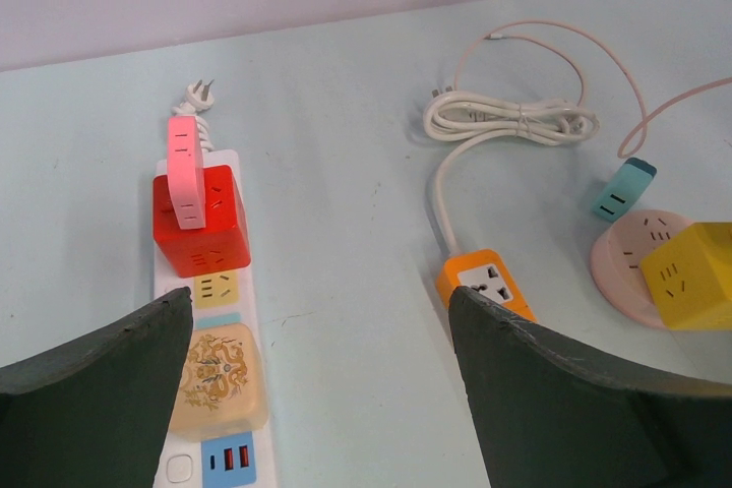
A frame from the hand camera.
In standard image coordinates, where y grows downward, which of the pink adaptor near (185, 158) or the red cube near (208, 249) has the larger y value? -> the red cube
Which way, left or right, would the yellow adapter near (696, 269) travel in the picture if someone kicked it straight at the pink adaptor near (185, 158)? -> left
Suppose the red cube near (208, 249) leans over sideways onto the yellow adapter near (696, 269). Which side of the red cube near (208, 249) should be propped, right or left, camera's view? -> right
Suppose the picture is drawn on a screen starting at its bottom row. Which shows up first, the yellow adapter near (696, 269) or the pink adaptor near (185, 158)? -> the yellow adapter
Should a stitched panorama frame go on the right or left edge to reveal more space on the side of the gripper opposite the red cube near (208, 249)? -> right
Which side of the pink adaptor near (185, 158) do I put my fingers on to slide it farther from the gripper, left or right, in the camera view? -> right
